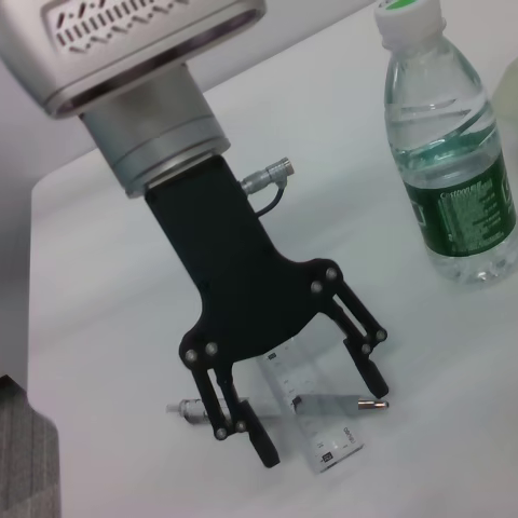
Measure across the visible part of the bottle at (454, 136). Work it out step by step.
Actual size: about 5.8 cm
Endpoints: (391, 150), (496, 128)
Size in pixels = sqrt((496 - 391)^2 + (150 - 128)^2) = 107 px
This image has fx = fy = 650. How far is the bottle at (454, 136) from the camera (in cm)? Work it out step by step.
Depth = focal length * actual size / size in pixels = 650 * 5.8 / 107 = 35.2 cm
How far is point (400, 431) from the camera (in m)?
0.356
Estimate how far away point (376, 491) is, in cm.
33.4
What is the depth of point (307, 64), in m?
0.772
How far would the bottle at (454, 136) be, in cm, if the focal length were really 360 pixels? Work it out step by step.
Depth = focal length * actual size / size in pixels = 360 * 5.8 / 107 = 19.5 cm
